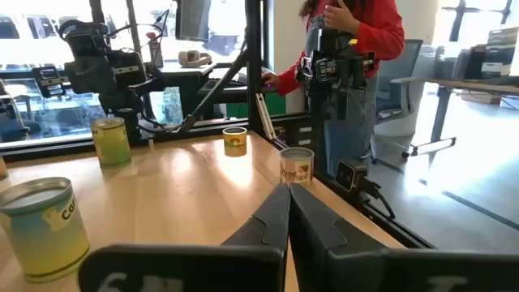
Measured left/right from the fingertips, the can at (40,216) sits twenty-five centimetres to the left.
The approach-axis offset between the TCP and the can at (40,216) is fourteen centimetres.
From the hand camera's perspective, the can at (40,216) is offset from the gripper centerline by eleven centimetres down.
